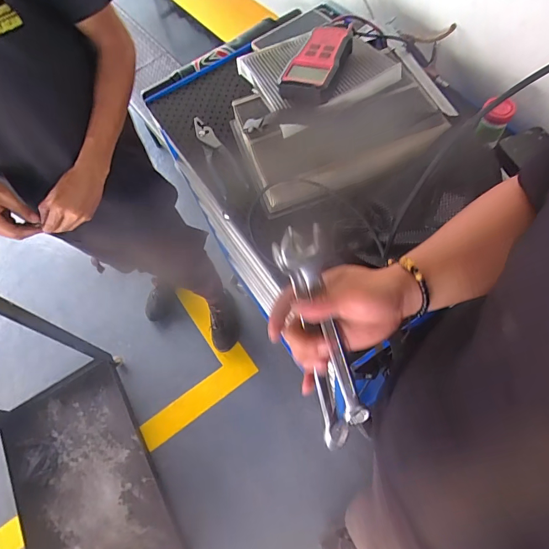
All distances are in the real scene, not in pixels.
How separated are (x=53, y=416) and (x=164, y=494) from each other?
0.521m

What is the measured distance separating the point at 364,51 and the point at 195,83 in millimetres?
339

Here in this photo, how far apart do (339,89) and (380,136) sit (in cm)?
9.4

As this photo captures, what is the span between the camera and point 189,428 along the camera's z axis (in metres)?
1.386

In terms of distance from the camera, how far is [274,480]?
1.331 m

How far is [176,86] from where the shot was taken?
0.772 metres

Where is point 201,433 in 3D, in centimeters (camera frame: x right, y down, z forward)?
(-26.2, 57.4, 138.0)

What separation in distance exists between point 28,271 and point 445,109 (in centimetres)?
189.0

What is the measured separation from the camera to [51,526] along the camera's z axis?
1247mm

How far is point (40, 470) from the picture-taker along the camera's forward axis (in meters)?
1.331

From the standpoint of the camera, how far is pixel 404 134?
1.920 ft

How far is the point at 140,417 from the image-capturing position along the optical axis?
4.608 ft

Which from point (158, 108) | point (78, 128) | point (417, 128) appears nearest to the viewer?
point (417, 128)

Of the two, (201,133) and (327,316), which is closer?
(327,316)

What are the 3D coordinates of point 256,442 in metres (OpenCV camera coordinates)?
(-0.065, 0.607, 1.378)

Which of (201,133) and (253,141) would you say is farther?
(201,133)

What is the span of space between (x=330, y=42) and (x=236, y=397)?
119.0cm

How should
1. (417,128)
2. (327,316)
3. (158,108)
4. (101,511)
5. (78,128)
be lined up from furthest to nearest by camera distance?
(101,511), (158,108), (78,128), (417,128), (327,316)

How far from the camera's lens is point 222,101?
74.8 cm

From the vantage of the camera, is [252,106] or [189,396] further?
[189,396]

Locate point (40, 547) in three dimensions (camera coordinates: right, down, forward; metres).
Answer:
(-0.748, 0.872, 1.219)

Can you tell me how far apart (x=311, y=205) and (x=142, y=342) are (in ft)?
3.784

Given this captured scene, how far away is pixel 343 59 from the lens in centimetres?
59.4
